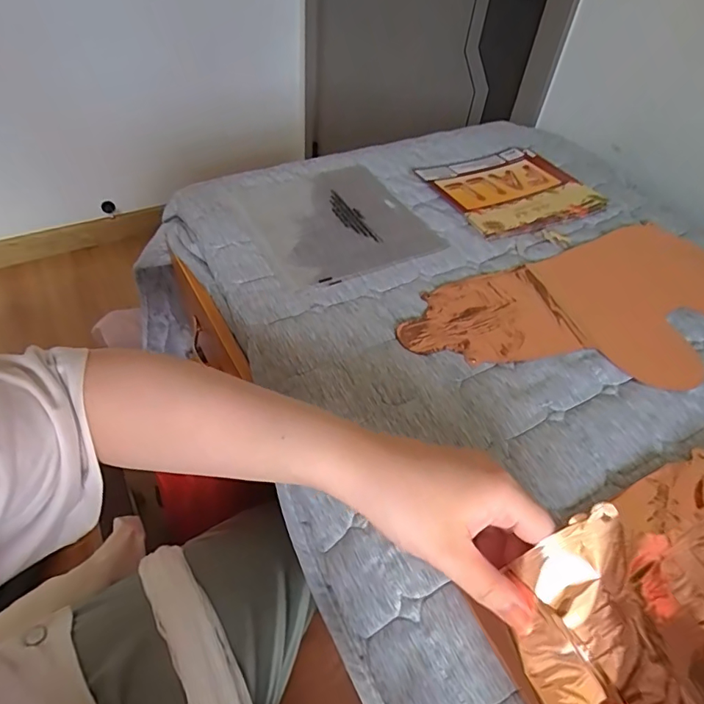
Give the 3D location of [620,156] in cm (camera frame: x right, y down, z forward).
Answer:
(47.6, -34.7, 84.2)

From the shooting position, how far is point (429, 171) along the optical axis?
0.660 m

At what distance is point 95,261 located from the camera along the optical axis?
61.02 inches

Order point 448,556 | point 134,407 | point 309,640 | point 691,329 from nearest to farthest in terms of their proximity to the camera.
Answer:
1. point 448,556
2. point 134,407
3. point 691,329
4. point 309,640

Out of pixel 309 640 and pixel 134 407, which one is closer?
pixel 134 407

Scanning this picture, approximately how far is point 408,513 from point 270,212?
41.7 centimetres

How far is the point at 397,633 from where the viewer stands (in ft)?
1.034

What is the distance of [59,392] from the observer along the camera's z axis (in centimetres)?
31.7

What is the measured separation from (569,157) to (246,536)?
2.371ft

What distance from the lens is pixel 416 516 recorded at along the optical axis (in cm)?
26.8

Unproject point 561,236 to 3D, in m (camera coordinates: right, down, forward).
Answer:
(0.257, -0.141, 0.582)

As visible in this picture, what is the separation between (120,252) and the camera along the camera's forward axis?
158.7 cm

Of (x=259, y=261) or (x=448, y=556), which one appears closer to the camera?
(x=448, y=556)

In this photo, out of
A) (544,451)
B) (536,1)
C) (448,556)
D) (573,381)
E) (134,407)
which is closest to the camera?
(448,556)

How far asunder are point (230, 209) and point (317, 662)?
52.4 cm

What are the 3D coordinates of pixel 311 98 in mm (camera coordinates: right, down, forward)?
(-161, -1018, 1911)

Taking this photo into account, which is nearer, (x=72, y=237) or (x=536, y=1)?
(x=536, y=1)

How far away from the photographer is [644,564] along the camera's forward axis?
24.7 cm

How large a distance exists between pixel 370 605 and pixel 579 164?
71.0 centimetres

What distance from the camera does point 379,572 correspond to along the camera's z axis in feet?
1.072

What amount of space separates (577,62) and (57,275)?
1.532 m

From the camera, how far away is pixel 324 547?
37.2 cm

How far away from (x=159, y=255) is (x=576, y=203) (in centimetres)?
55.0
